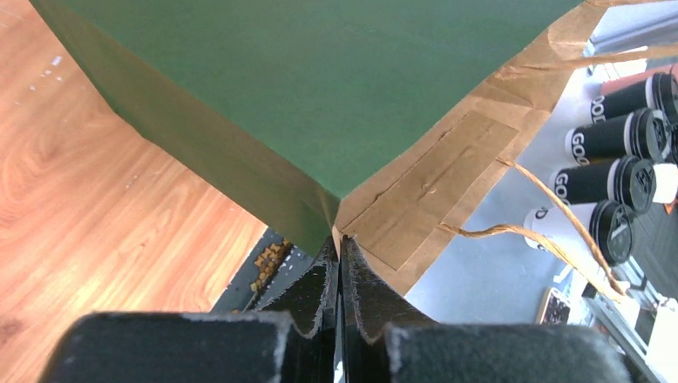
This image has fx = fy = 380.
Prompt: Would you say the surface at (x=674, y=245) or the surface at (x=647, y=339) is farther from the camera?
Response: the surface at (x=674, y=245)

Prompt: how far past the surface at (x=185, y=191) is the surface at (x=620, y=25), depth-wise
Response: 33.4 centimetres

Prompt: Estimate the distance from the camera to the surface at (x=120, y=271).
Response: 30.2 centimetres

Prompt: How far back from the lens is the surface at (x=640, y=184)?
Response: 52.1 centimetres

